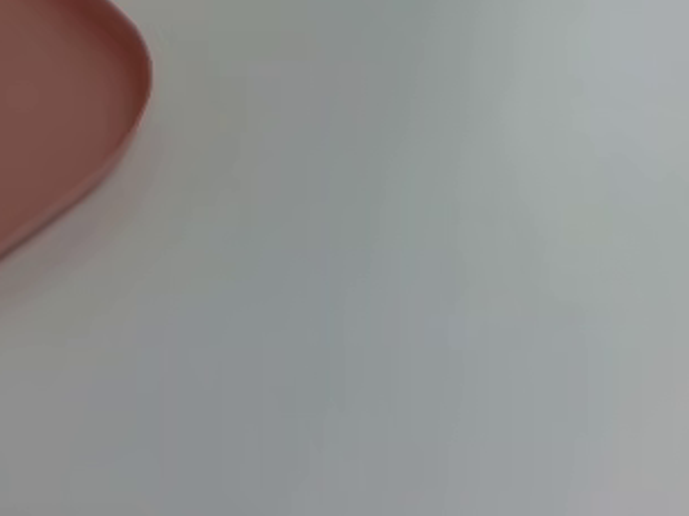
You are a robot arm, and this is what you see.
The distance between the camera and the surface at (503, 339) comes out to 41.9 centimetres.
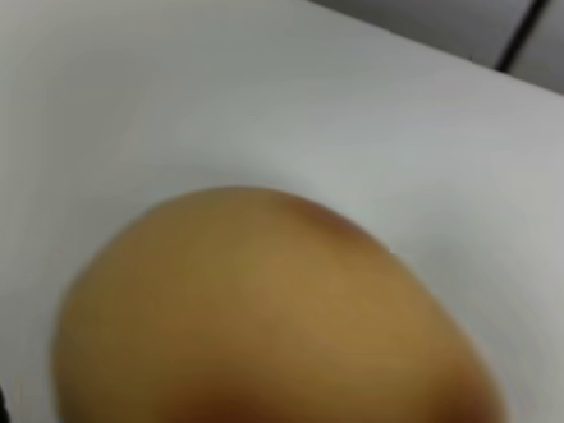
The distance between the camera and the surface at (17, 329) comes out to 17.2 centimetres.
